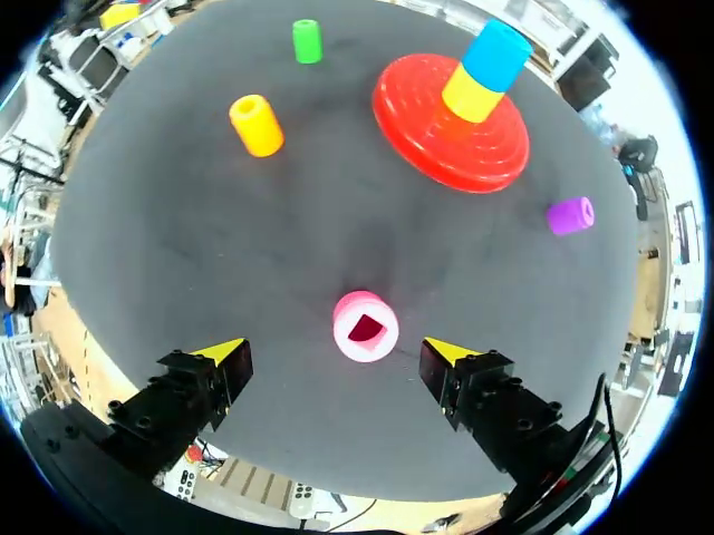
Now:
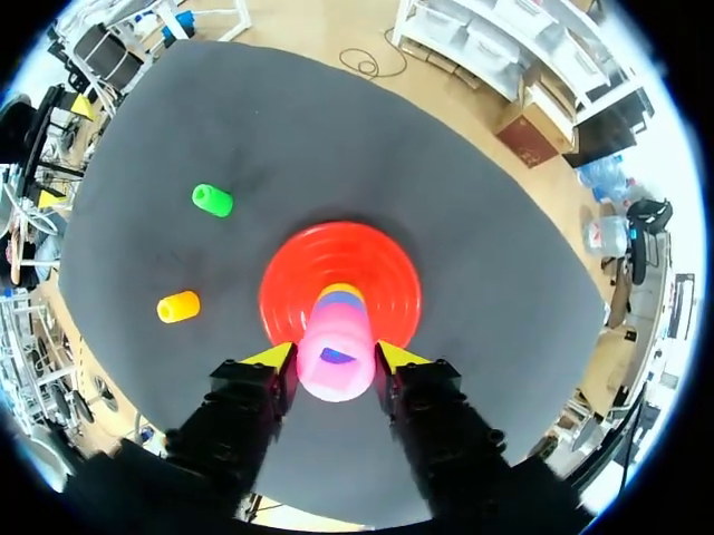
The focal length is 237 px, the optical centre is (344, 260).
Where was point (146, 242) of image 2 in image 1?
[195, 106]
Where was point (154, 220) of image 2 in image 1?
[210, 85]
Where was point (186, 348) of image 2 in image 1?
[247, 205]
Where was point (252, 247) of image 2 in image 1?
[351, 76]
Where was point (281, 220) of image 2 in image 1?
[376, 60]
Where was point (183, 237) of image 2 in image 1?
[256, 84]
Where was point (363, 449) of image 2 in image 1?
[524, 327]
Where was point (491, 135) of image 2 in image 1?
hidden
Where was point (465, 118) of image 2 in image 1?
hidden
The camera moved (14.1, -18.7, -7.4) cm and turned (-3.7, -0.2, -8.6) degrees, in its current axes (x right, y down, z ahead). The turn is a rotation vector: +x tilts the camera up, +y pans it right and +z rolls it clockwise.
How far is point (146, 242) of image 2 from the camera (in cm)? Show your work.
Match in image 1: (195, 106)
Lens distortion: too large to triangulate
Depth ≈ 24.9 cm
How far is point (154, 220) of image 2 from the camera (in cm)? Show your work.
Match in image 1: (210, 85)
Lens distortion: too large to triangulate
Depth ≈ 24.9 cm
